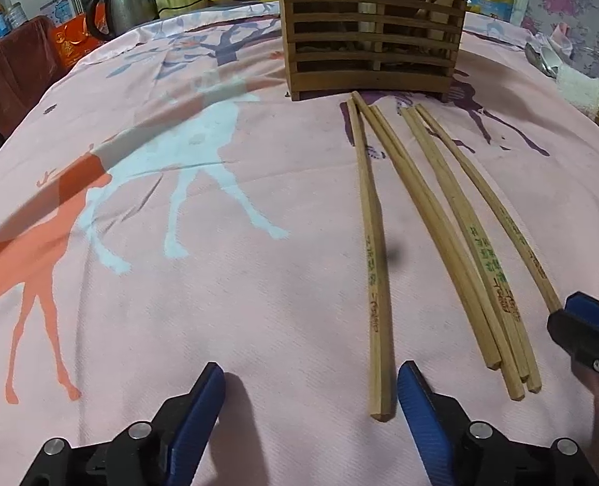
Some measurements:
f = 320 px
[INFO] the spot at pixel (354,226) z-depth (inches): 6.3
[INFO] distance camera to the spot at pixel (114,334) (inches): 5.1
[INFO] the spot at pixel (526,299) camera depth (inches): 5.1
